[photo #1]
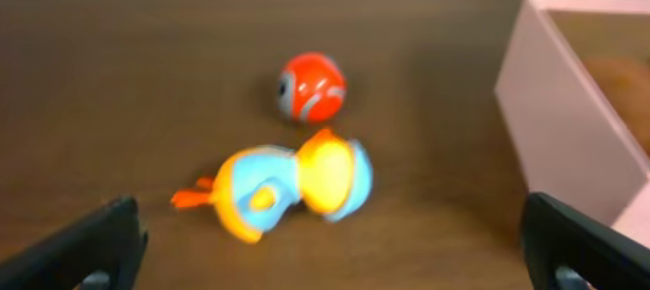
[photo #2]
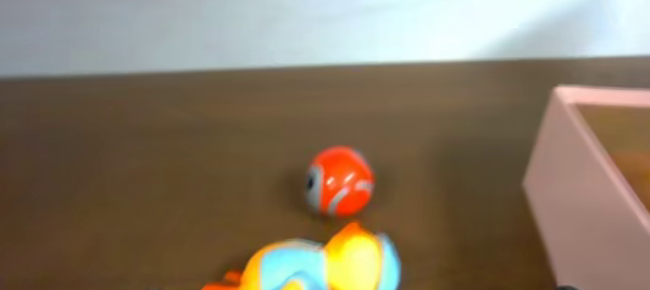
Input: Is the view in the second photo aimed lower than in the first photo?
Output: No
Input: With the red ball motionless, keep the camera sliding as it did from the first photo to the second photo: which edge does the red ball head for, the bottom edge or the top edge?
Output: The bottom edge
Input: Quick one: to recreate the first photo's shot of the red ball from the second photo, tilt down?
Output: Yes
